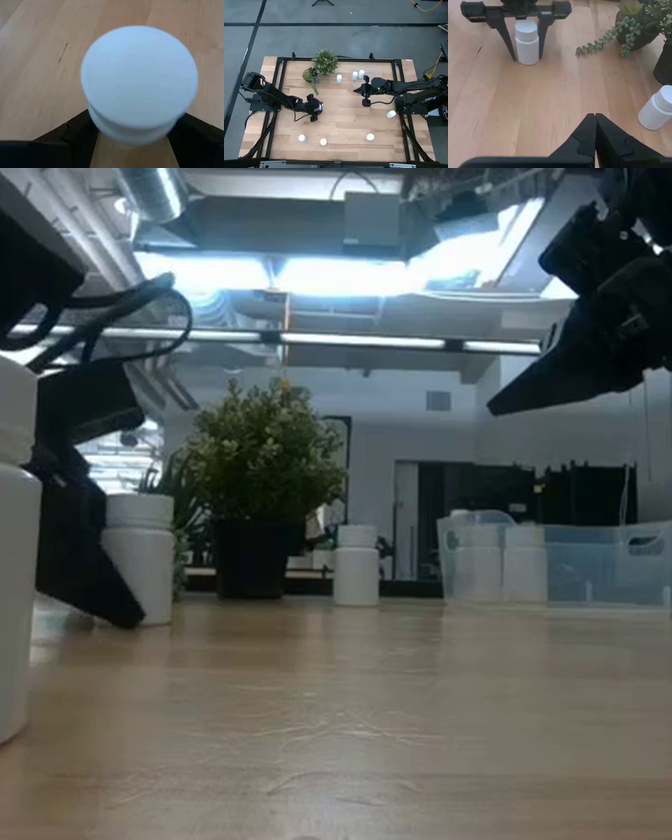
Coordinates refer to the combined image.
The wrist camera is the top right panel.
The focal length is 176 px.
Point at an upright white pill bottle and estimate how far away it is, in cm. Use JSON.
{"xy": [527, 42], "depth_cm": 29.9}
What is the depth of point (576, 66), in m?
0.347
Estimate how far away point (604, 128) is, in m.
0.085
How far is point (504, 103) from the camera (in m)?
0.272
